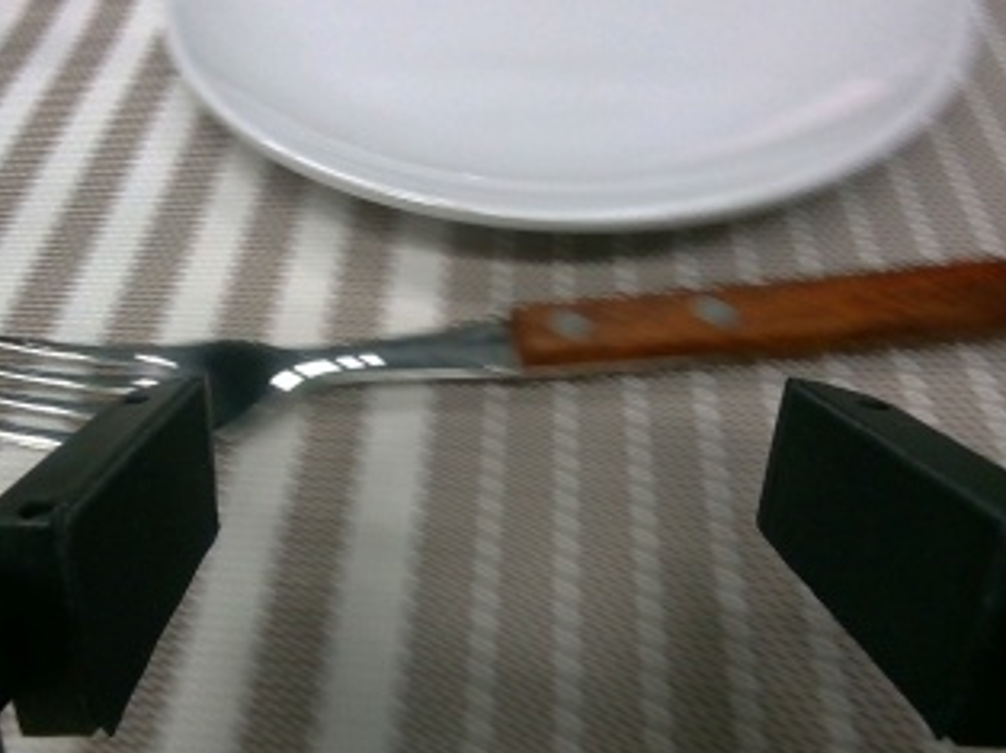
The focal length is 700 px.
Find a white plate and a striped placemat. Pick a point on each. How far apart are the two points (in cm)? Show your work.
White plate: at (575, 97), depth ≈ 17.1 cm
Striped placemat: at (511, 578), depth ≈ 11.2 cm
Gap in the image plane ≈ 10.4 cm
Depth gap = 17.1 − 11.2 = 5.9 cm
Straight-line distance = √(gap in the image plane² + depth gap²) = √(10.4² + 5.9²) = 12.0 cm
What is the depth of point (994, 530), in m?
0.061
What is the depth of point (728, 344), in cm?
12.3
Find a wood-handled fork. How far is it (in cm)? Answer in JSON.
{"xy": [462, 341], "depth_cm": 13.0}
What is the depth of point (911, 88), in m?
0.147
